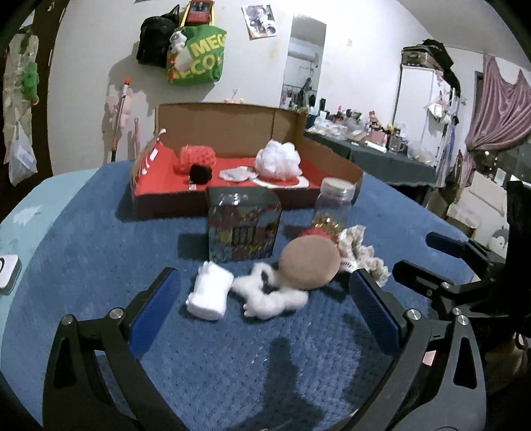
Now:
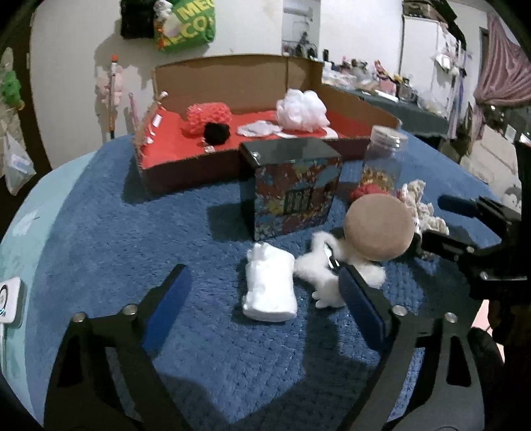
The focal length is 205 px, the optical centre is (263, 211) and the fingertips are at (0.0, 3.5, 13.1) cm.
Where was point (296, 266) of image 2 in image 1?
[233, 283]
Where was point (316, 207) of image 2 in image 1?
[260, 242]
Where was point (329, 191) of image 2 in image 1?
[271, 230]
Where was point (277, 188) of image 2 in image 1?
[225, 223]
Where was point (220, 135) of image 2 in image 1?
[202, 176]
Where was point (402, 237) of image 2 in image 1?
[323, 272]
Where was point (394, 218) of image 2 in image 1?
[320, 256]
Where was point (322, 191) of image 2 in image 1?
[264, 229]
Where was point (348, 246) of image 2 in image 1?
[281, 275]
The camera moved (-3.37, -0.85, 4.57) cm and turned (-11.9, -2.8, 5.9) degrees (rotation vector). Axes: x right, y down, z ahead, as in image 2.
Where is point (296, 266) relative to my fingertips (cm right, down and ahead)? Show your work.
In image 1: (233, 283)
Lens distortion: small
With the camera's turn undone = (233, 283) rotated by (11.9, 2.8, -5.9) degrees = (249, 240)
Disparity in x = 249 − 296 = -47 px
Pixels from centre = 249 − 263 = -14 px
Depth = (focal length × move right − pixels from centre × move ahead) / disparity = (205 × (-3.37) − (-14) × 4.57) / (-47) = (-690.85 − (-63.98)) / (-47) = -626.87 / (-47) = 13.3 cm
Right of the camera = (x − centre x) × depth / focal length = (296 − 263) × 13.3 / 205 = 2.1 cm
Down from the camera = (y − centre y) × depth / focal length = (266 − 211) × 13.3 / 205 = 3.6 cm
Offset = (right, down, depth) − fingertips = (2.1, 3.6, 13.3) − (0.0, 3.5, 13.1) = (2.1, 0.1, 0.2) cm
Would the fingertips close on that exact spot? maybe
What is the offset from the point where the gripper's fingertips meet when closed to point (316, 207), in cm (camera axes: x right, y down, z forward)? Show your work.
In image 1: (260, 242)
Lens distortion: small
With the camera's turn undone = (260, 242) rotated by (11.9, 2.8, -5.9) degrees = (271, 199)
Disparity in x = 271 − 316 = -45 px
Pixels from centre = 271 − 263 = 8 px
Depth = (focal length × move right − pixels from centre × move ahead) / disparity = (205 × (-3.37) − 8 × 4.57) / (-45) = (-690.85 − 36.56) / (-45) = -727.41 / (-45) = 16.2 cm
Right of the camera = (x − centre x) × depth / focal length = (316 − 263) × 16.2 / 205 = 4.2 cm
Down from the camera = (y − centre y) × depth / focal length = (207 − 211) × 16.2 / 205 = -0.3 cm
Offset = (right, down, depth) − fingertips = (4.2, -0.3, 16.2) − (0.0, 3.5, 13.1) = (4.2, -3.8, 3.1) cm
Would the fingertips close on that exact spot? no
